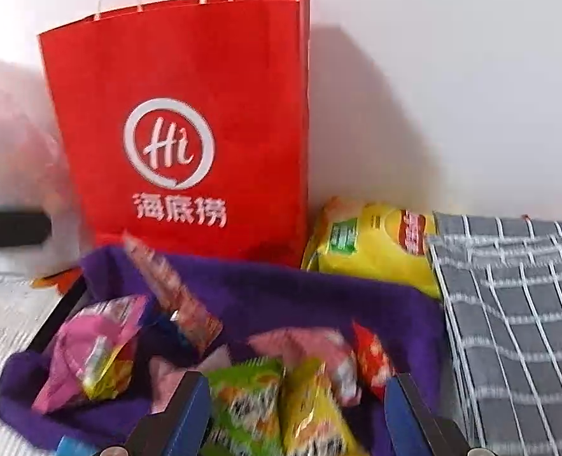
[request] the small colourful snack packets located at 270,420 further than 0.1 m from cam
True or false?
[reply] True
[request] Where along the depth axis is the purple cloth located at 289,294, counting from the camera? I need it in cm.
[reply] 36.3 cm
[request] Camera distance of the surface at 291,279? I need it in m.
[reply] 0.361 m
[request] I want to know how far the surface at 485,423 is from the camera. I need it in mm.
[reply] 211 mm
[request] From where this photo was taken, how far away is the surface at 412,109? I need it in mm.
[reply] 382 mm
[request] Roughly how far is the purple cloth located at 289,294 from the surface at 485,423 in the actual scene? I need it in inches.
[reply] 8.2 in
